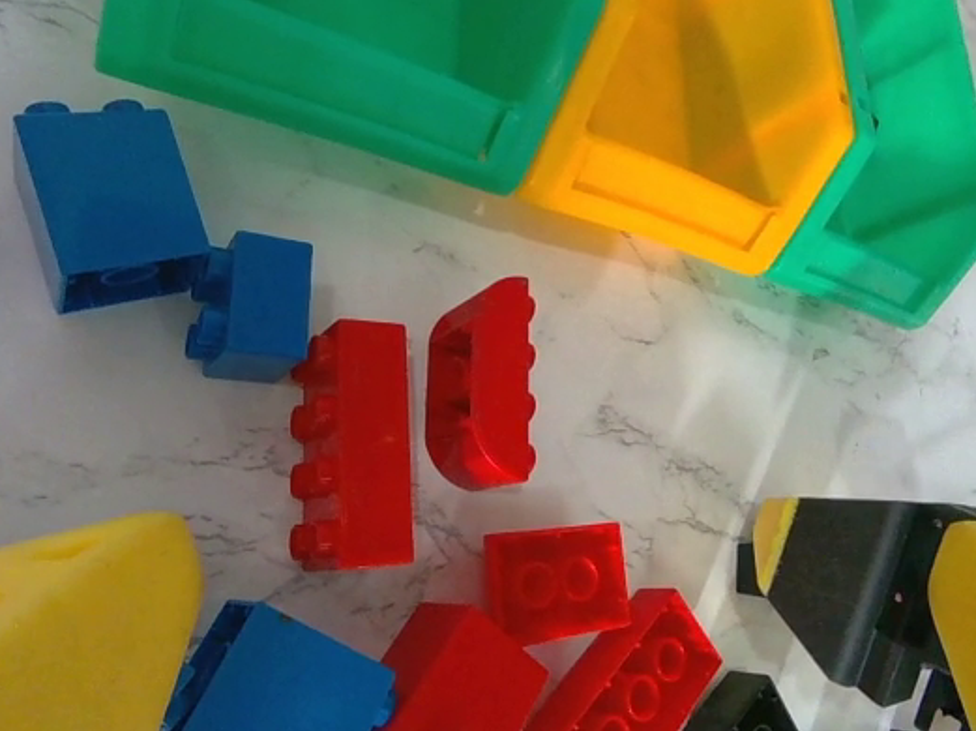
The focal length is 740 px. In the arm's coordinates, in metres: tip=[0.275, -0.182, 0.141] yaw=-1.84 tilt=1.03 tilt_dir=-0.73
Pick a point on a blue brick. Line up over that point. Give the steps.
Blue brick: pixel (100, 175)
Going straight down, the gripper lands at: (272, 574)
Offset right in the picture ≈ -0.061 m
Offset up in the picture ≈ 0.085 m
Picture right, in the arm's axes = (cos(yaw), sin(yaw)) = (cos(-1.84), sin(-1.84)) = (-0.266, -0.964)
Picture up, in the arm's axes = (-sin(yaw), cos(yaw)) = (0.964, -0.266)
Move = offset right × picture right + offset up × picture up = -0.061 × (-0.266, -0.964) + 0.085 × (0.964, -0.266) = (0.098, 0.036) m
Target = tip + move = (0.275, -0.182) + (0.098, 0.036) = (0.373, -0.146) m
Length of the move = √(0.098² + 0.036²) = 0.104 m
Already lined up (within 0.02 m)? 0.104 ≥ 0.02, so no
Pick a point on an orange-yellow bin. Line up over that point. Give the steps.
Orange-yellow bin: pixel (699, 134)
Going straight down, the gripper lands at: (272, 574)
Offset right in the picture ≈ 0.160 m
Offset up in the picture ≈ 0.198 m
Picture right, in the arm's axes = (cos(yaw), sin(yaw)) = (cos(-1.84), sin(-1.84)) = (-0.266, -0.964)
Picture up, in the arm's axes = (-sin(yaw), cos(yaw)) = (0.964, -0.266)
Move = offset right × picture right + offset up × picture up = 0.160 × (-0.266, -0.964) + 0.198 × (0.964, -0.266) = (0.148, -0.207) m
Target = tip + move = (0.275, -0.182) + (0.148, -0.207) = (0.423, -0.389) m
Length of the move = √(0.148² + (-0.207)²) = 0.254 m
Already lined up (within 0.02 m)? 0.254 ≥ 0.02, so no
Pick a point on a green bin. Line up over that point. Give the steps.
Green bin: pixel (407, 21)
Going straight down, the gripper lands at: (272, 574)
Offset right in the picture ≈ 0.019 m
Offset up in the picture ≈ 0.194 m
Picture right, in the arm's axes = (cos(yaw), sin(yaw)) = (cos(-1.84), sin(-1.84)) = (-0.266, -0.964)
Picture up, in the arm's axes = (-sin(yaw), cos(yaw)) = (0.964, -0.266)
Move = offset right × picture right + offset up × picture up = 0.019 × (-0.266, -0.964) + 0.194 × (0.964, -0.266) = (0.182, -0.070) m
Target = tip + move = (0.275, -0.182) + (0.182, -0.070) = (0.457, -0.252) m
Length of the move = √(0.182² + (-0.070)²) = 0.195 m
Already lined up (within 0.02 m)? 0.195 ≥ 0.02, so no
